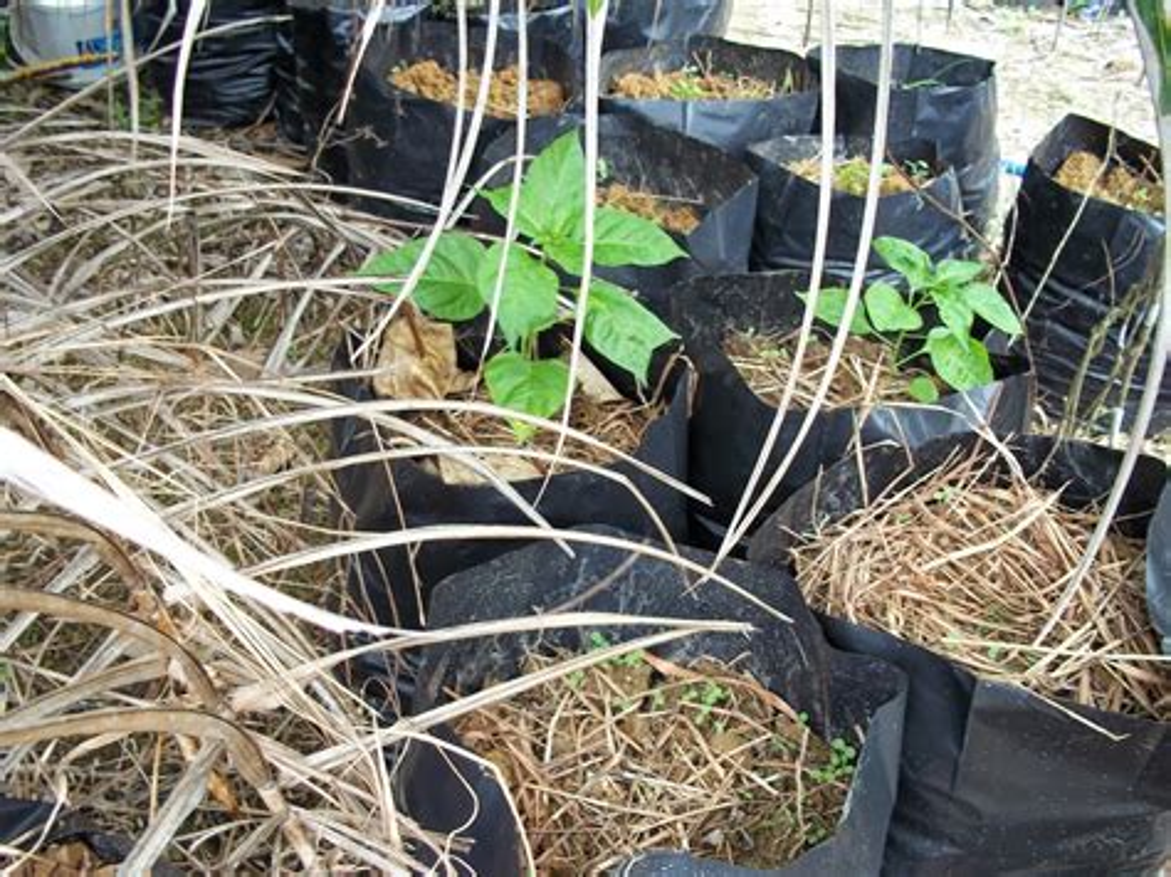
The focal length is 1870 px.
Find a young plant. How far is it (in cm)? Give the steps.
Location: (542, 282)
Edges: (376, 287), (683, 255)
Size in the image = sqrt((683 - 376)**2 + (287 - 255)**2) = 309 px
Physical size ~ 24.1 cm
Depth = focal length * physical size / size in the image = 1870 * 24.1 / 309 = 145.8 cm
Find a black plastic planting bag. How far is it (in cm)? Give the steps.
Location: (831, 426)
Edges: (700, 379), (1024, 428)
Size in the image = sqrt((1024 - 700)**2 + (428 - 379)**2) = 328 px
Physical size ~ 28.1 cm
Depth = focal length * physical size / size in the image = 1870 * 28.1 / 328 = 160.2 cm
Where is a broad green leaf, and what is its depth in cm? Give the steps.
Location: (613, 243)
Edges: (542, 243), (675, 243)
Size in the image = 675 - 542 = 133 px
Physical size ~ 10.6 cm
Depth = focal length * physical size / size in the image = 1870 * 10.6 / 133 = 149.0 cm
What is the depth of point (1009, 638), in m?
1.435
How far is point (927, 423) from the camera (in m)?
1.558
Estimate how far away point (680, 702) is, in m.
1.411
